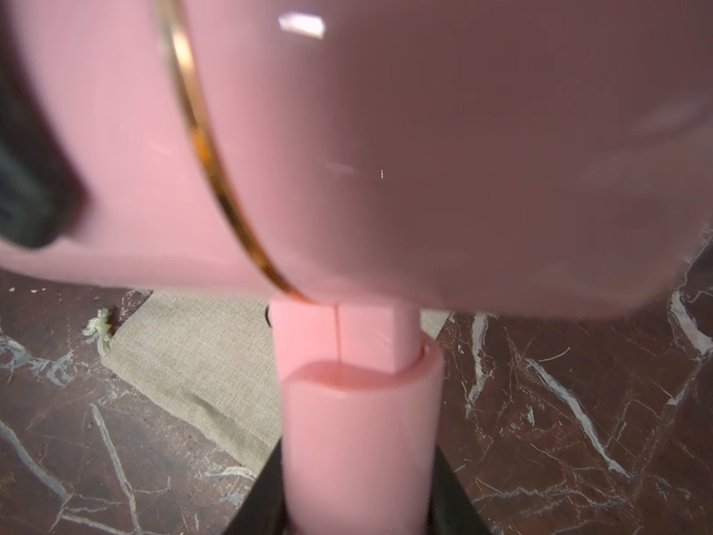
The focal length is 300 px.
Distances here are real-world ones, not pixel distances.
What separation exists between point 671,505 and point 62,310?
21.17 inches

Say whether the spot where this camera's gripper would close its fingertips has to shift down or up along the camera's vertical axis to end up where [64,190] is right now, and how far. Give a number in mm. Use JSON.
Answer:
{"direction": "up", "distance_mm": 58}

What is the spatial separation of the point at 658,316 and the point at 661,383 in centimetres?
5.8

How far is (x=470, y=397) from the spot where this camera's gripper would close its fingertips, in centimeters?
20.2

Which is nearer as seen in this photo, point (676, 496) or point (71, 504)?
point (71, 504)

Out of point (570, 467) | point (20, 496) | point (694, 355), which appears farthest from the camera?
point (694, 355)

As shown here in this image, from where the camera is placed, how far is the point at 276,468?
0.240 ft

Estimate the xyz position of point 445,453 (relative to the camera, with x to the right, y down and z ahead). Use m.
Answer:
(0.074, 0.145, 0.254)

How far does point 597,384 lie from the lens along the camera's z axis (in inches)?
11.02

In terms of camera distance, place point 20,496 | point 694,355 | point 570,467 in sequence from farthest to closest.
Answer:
point 694,355 > point 570,467 > point 20,496

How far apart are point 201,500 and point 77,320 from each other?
161 millimetres

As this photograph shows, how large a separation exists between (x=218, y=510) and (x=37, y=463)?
0.435 feet

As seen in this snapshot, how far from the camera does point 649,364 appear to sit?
290 millimetres

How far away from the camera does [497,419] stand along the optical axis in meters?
0.263

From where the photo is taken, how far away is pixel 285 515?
68 mm

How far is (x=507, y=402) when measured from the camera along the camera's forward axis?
267 millimetres

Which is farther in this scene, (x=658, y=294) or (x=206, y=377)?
(x=658, y=294)

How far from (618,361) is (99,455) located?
1.454 feet

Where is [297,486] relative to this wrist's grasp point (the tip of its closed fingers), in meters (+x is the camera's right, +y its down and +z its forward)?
(-0.012, -0.008, -0.034)

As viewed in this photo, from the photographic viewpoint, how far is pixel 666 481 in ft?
0.903

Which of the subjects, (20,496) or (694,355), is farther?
(694,355)

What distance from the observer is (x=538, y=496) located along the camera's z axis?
0.849ft

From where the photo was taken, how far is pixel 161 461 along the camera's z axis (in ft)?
0.743

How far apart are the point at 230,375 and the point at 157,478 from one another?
0.271 ft

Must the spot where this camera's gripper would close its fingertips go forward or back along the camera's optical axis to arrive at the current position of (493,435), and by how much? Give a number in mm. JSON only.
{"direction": "forward", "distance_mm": 165}

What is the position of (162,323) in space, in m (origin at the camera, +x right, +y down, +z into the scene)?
(-0.153, 0.040, 0.235)

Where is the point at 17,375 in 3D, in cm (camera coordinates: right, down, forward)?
(-25.3, 7.5, 22.2)
